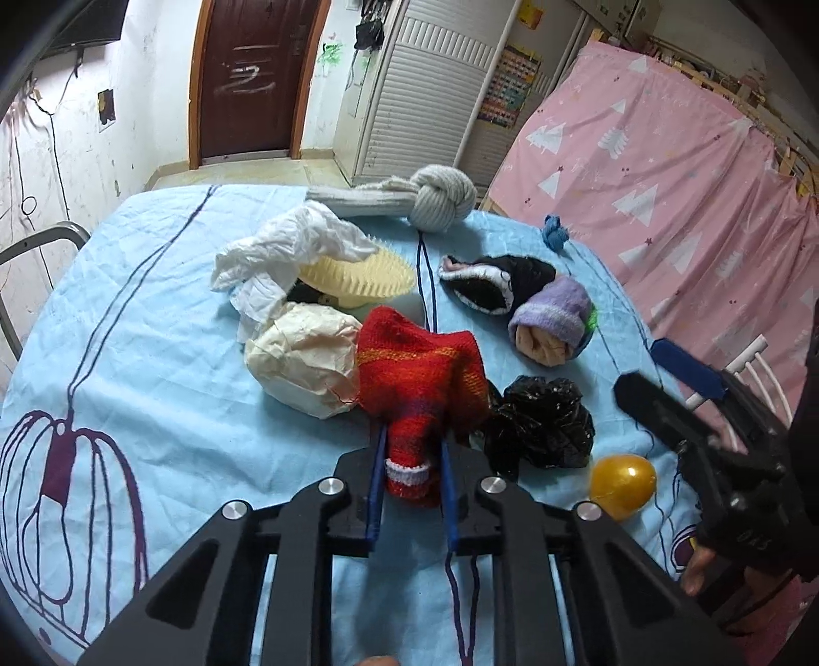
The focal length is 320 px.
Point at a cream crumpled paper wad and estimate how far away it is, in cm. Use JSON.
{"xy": [302, 359], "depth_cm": 11.7}
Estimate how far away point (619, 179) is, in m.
1.057
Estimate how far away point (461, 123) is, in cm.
171.7
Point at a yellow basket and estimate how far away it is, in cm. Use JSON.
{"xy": [358, 276], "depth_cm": 15.2}
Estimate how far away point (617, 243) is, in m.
1.119
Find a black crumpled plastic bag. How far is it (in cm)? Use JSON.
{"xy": [543, 425], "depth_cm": 13.1}
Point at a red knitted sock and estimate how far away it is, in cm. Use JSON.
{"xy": [419, 378], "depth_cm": 10.8}
